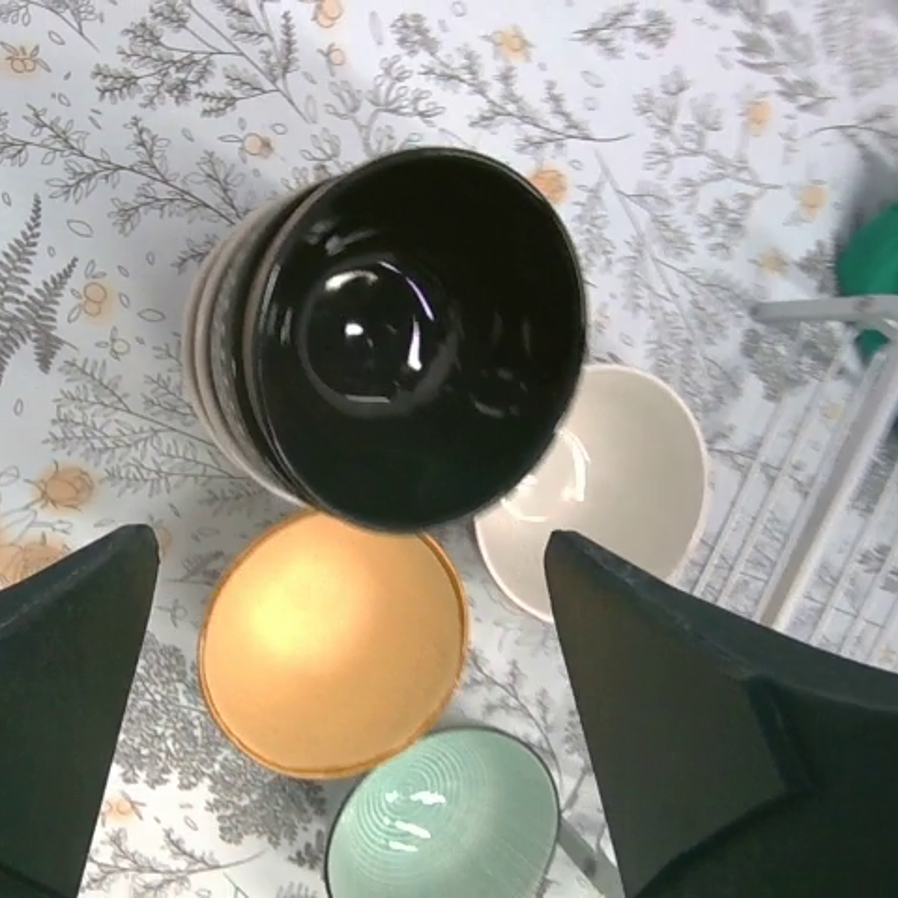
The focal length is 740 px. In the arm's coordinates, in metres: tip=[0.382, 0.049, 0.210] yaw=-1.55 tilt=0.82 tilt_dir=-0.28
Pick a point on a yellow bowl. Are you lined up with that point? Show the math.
Yellow bowl: pixel (335, 637)
Going straight down, the gripper lands at: (278, 491)
Gap right in the image: about 0.048 m
Gap up in the image: about -0.088 m
Image right, in the arm's axes = (cos(yaw), sin(yaw)) = (cos(-1.55), sin(-1.55)) = (0.021, -1.000)
Image up, in the arm's axes = (-sin(yaw), cos(yaw)) = (1.000, 0.021)
Move = gap right * image right + gap up * image up = 0.048 * (0.021, -1.000) + (-0.088) * (1.000, 0.021) = (-0.087, -0.050) m
Goal = tip + move = (0.382, 0.049) + (-0.087, -0.050) = (0.295, -0.001) m
Distance to move = sqrt((-0.087)^2 + (-0.050)^2) = 0.100 m
Lined up (within 0.02 m)? 0.100 >= 0.02, so no
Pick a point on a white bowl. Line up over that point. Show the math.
White bowl: pixel (622, 477)
Going straight down, the gripper lands at: (278, 491)
Gap right in the image: about 0.188 m
Gap up in the image: about -0.015 m
Image right, in the arm's axes = (cos(yaw), sin(yaw)) = (cos(-1.55), sin(-1.55)) = (0.021, -1.000)
Image up, in the arm's axes = (-sin(yaw), cos(yaw)) = (1.000, 0.021)
Move = gap right * image right + gap up * image up = 0.188 * (0.021, -1.000) + (-0.015) * (1.000, 0.021) = (-0.011, -0.188) m
Goal = tip + move = (0.382, 0.049) + (-0.011, -0.188) = (0.371, -0.139) m
Distance to move = sqrt((-0.011)^2 + (-0.188)^2) = 0.188 m
Lined up before moving (within 0.02 m)? 0.188 >= 0.02, so no
